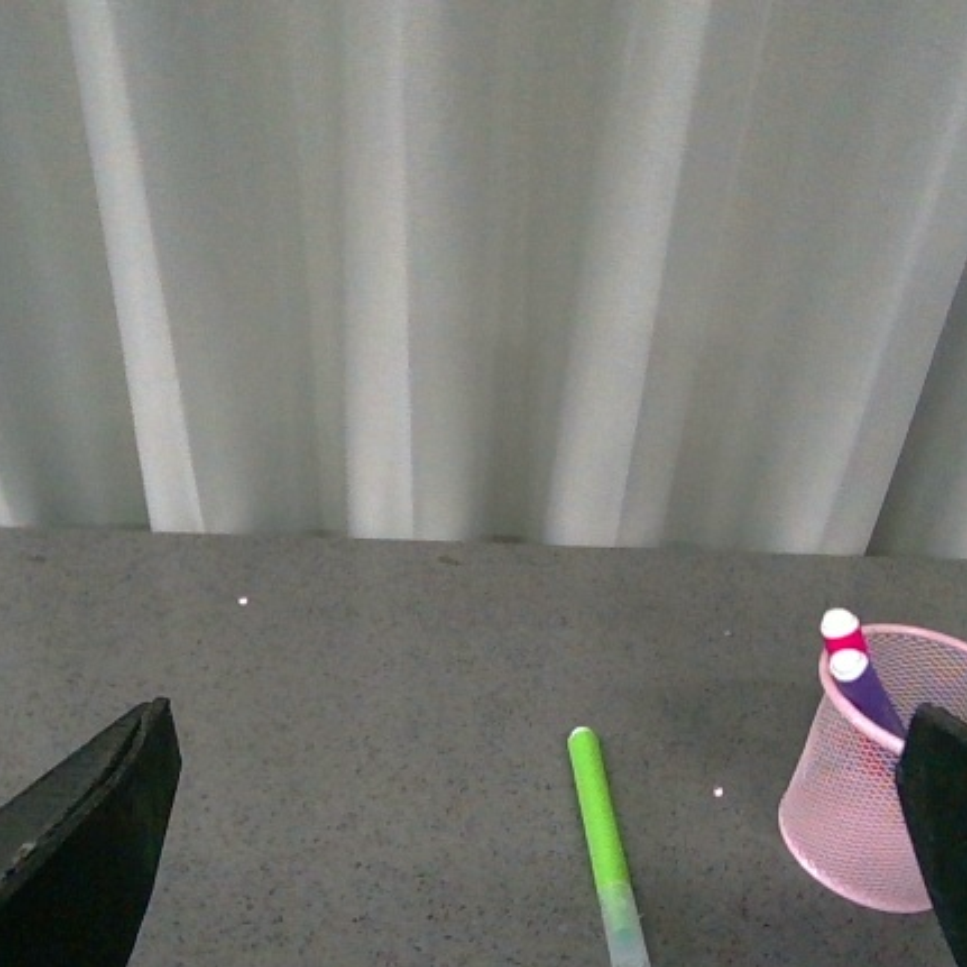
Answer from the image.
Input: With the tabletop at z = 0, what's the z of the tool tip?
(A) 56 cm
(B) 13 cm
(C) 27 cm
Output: (C)
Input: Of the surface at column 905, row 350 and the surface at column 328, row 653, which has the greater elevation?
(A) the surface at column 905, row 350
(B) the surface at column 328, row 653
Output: (A)
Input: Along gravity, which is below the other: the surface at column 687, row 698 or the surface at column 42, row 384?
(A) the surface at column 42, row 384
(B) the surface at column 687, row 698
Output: (B)
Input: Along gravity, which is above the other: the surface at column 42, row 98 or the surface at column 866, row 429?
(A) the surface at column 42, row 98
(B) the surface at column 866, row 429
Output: (A)
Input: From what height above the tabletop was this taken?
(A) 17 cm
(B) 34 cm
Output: (B)
